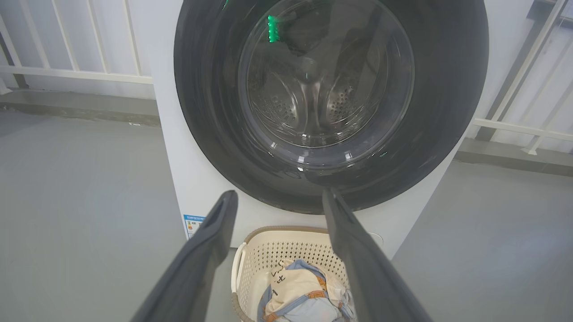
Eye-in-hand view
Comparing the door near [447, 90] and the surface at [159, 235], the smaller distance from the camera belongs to the door near [447, 90].
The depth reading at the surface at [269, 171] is 426 millimetres.
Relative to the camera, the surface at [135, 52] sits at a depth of 1075 millimetres.
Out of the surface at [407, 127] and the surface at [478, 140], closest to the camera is the surface at [407, 127].
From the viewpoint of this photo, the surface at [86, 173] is 817 millimetres away.
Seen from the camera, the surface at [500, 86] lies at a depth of 1140 millimetres.
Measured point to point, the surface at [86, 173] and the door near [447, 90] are 1118 millimetres apart.
